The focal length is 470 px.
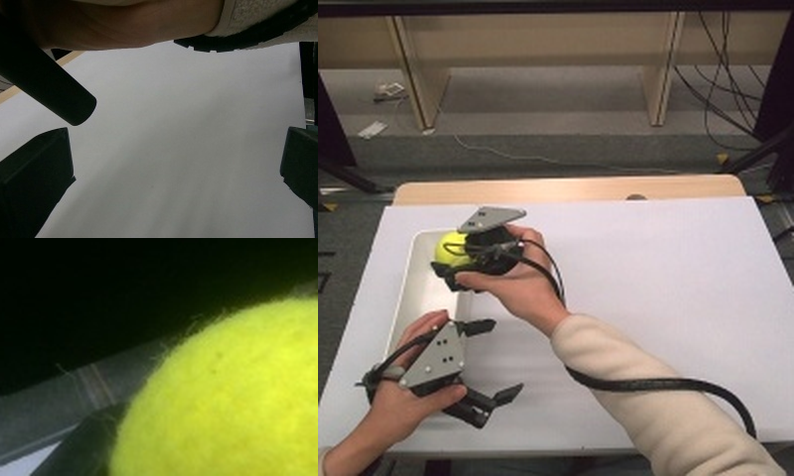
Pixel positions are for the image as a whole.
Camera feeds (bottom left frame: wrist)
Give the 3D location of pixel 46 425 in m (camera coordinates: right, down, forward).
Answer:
(-0.288, 0.183, 1.315)

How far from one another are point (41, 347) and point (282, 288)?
26.37 inches

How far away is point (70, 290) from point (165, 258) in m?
0.23

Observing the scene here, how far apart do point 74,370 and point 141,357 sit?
0.22m

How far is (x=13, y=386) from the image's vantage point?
1253 mm

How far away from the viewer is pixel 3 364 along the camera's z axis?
3.943 ft

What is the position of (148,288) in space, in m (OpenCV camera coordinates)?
(-0.020, -0.166, 1.206)

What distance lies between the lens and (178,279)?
121.9 centimetres

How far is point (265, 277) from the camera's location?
1.31 metres

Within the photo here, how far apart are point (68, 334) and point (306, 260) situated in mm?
676

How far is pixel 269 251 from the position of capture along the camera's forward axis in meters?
1.26

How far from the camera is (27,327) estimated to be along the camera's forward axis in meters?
1.17

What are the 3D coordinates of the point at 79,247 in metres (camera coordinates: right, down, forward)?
(-0.163, -0.231, 1.084)

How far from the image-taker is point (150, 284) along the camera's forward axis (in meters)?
1.20

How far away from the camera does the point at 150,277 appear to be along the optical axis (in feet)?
3.90

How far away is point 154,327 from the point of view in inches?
50.74
